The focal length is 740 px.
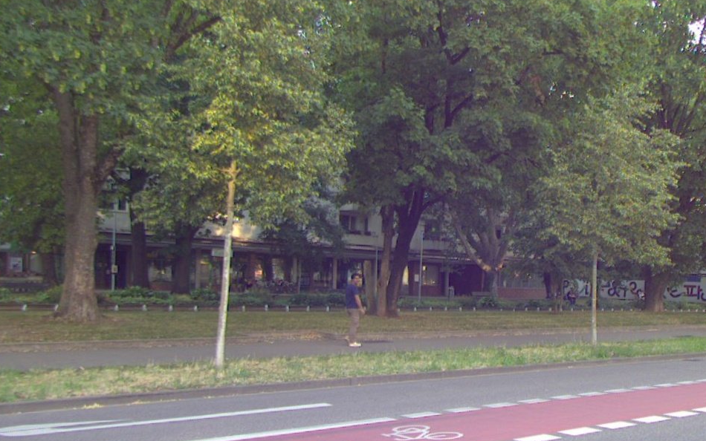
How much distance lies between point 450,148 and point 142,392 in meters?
9.26

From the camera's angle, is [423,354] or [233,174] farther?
[423,354]

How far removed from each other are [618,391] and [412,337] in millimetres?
9294

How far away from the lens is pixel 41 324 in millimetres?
17249

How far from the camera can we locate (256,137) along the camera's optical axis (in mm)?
12352

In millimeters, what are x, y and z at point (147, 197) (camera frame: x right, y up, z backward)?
(-3486, 352, -13180)

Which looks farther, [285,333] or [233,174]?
[285,333]

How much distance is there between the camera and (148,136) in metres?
11.9

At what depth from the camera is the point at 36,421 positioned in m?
8.68

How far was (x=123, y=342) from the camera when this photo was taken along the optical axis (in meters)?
16.0

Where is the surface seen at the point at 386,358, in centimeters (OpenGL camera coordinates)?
(67, -268, -1475)

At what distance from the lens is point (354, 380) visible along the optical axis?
12.2 meters

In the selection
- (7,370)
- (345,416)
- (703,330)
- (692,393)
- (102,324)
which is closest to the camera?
(345,416)

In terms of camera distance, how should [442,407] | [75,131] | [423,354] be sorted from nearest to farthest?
1. [442,407]
2. [423,354]
3. [75,131]

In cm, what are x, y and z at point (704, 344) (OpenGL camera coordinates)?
(961, -322, -1914)

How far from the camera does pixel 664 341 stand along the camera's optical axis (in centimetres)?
2055

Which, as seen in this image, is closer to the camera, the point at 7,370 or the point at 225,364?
the point at 7,370

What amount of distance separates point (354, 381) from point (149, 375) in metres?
3.23

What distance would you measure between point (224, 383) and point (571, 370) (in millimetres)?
7085

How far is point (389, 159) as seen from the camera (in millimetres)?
21660

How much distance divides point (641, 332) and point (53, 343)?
18019mm

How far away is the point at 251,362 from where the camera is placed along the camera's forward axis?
1386cm

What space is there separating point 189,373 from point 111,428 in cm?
388
